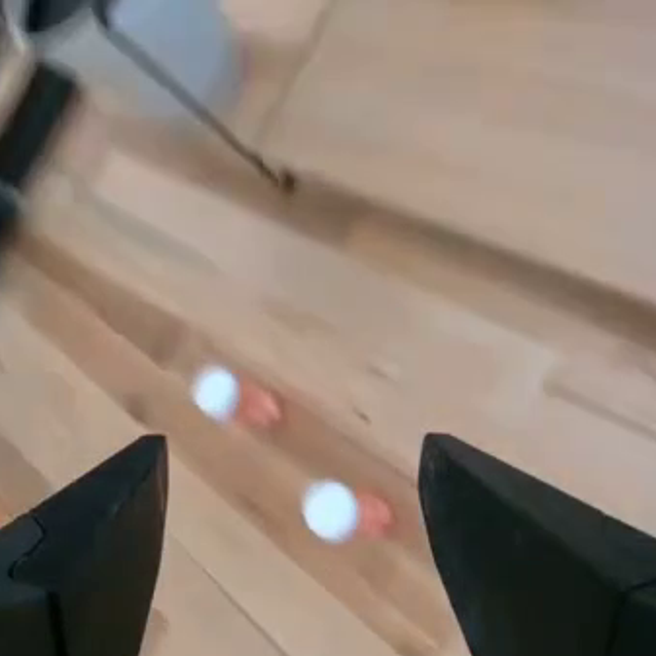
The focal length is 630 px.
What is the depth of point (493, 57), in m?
0.334
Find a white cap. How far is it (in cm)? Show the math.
Position in the image: (329, 505)
Edges: (330, 481), (330, 542)
Span in pixels = 542 − 481 = 61 px
True span ≈ 2.8 cm
Distance = focal length × true span ÷ span in pixels = 630 × 2.8 ÷ 61 = 28.9 cm
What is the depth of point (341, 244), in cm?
41.3
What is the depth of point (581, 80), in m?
0.303
